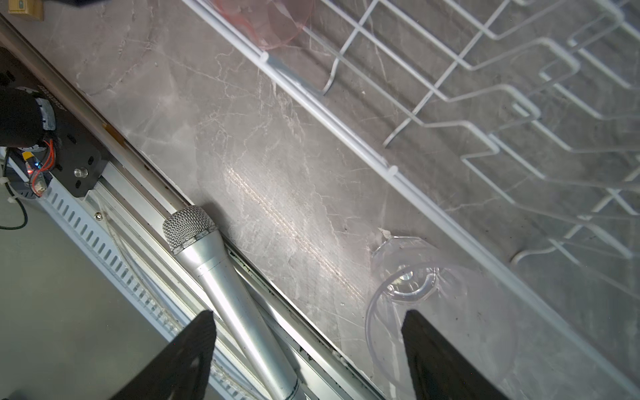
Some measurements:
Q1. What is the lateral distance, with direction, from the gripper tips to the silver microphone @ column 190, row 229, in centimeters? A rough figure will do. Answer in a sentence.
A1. Seen from the wrist camera, the silver microphone @ column 190, row 229 is offset from the fingertips by 12 cm left.

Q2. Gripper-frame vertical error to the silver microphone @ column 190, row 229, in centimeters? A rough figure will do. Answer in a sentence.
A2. The up/down offset of the silver microphone @ column 190, row 229 from the tool axis, in the gripper frame, is 4 cm down.

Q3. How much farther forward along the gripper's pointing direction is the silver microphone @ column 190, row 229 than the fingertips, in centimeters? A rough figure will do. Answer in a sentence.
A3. The along-axis distance from the fingertips to the silver microphone @ column 190, row 229 works out to 12 cm.

